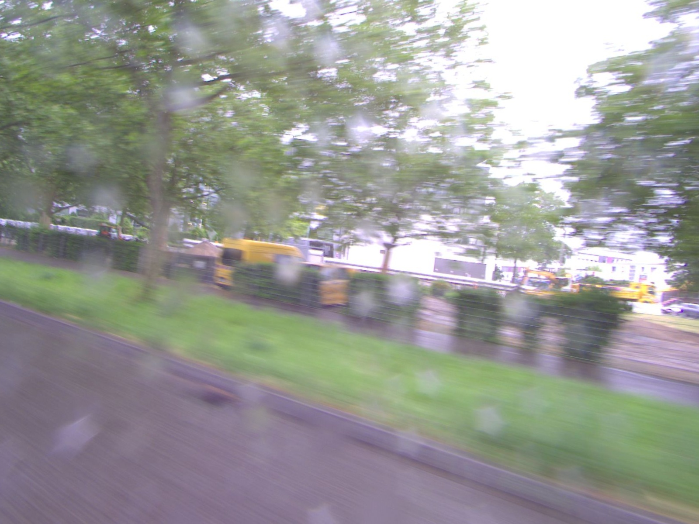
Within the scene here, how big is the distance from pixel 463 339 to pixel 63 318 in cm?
993

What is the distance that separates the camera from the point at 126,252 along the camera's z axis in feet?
70.6

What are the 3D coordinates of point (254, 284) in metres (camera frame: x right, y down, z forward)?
(-3.81, 0.87, 17.11)

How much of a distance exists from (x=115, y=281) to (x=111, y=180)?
1064 cm

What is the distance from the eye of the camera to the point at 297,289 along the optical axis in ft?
52.5

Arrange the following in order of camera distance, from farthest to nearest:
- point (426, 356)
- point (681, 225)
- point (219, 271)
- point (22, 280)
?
point (219, 271), point (681, 225), point (22, 280), point (426, 356)

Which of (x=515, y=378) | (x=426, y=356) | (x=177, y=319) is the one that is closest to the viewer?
(x=515, y=378)

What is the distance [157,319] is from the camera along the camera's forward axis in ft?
24.9

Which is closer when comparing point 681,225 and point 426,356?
point 426,356

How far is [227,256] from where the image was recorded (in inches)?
769

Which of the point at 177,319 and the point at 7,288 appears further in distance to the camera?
the point at 7,288

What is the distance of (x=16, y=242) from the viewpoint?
1083 inches

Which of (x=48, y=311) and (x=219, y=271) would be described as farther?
(x=219, y=271)

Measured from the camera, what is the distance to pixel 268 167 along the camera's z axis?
16.4 metres

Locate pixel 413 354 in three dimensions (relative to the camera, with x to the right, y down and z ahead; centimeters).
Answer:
(122, 173, 833)

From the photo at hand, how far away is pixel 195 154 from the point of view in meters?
19.4

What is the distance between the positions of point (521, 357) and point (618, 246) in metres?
8.31

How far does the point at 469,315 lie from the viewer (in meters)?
12.9

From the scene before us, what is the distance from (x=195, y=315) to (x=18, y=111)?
45.5 ft

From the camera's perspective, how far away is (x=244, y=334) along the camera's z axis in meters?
7.78

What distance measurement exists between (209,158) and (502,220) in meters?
13.3

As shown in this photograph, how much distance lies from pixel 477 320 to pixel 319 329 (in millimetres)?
5755

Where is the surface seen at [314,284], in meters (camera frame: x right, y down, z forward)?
(-1.32, 0.82, 16.11)
